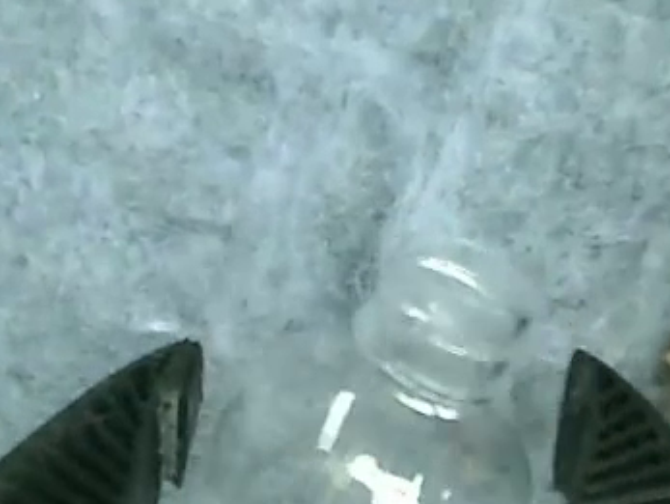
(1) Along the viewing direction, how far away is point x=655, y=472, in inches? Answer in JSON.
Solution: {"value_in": 3.9}
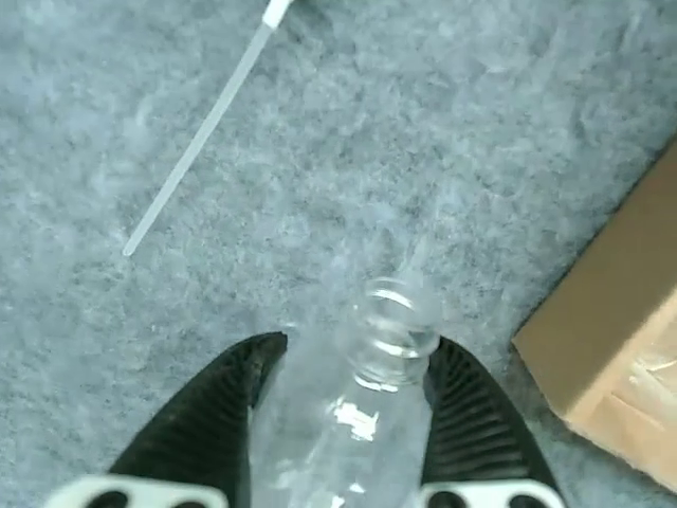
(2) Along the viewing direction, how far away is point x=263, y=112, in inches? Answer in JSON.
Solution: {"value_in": 5.4}
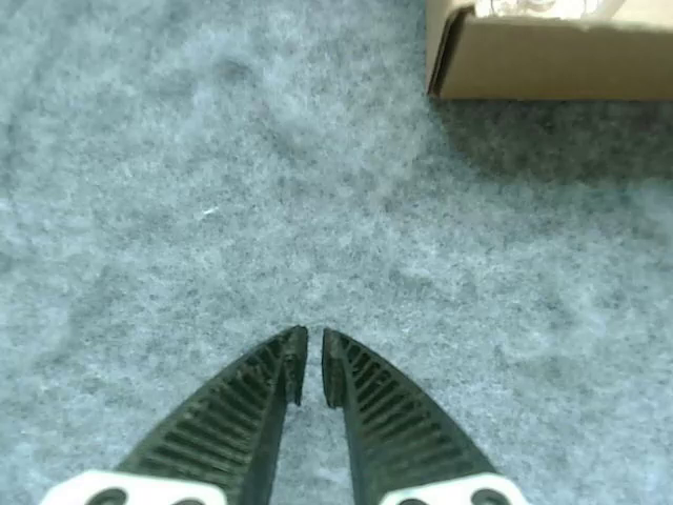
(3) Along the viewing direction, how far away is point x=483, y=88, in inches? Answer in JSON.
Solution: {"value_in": 5.4}
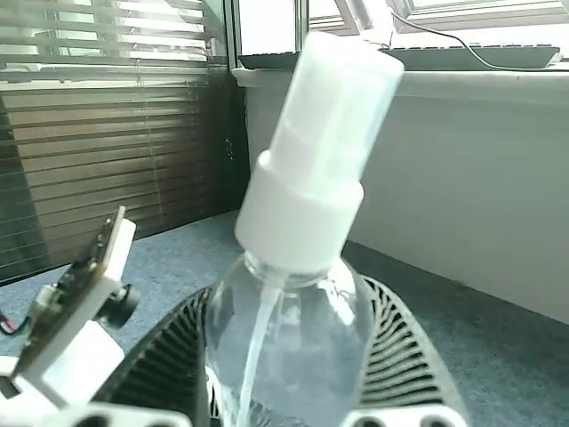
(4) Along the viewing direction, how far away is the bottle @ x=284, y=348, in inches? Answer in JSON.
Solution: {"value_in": 3.8}
